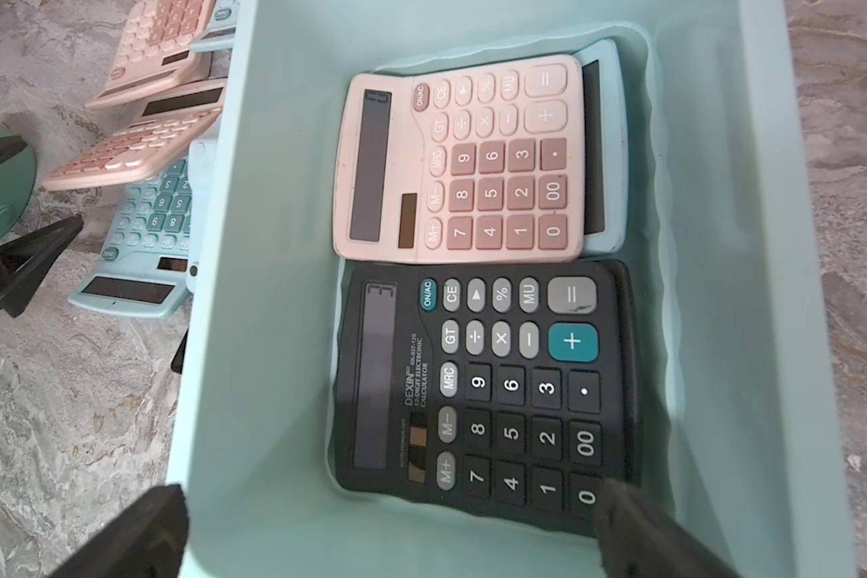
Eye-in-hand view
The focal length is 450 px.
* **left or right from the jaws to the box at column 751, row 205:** right
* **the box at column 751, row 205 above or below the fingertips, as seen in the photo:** above
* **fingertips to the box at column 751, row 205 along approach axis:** 6.8 cm
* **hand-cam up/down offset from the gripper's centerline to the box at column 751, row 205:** up by 3.8 cm
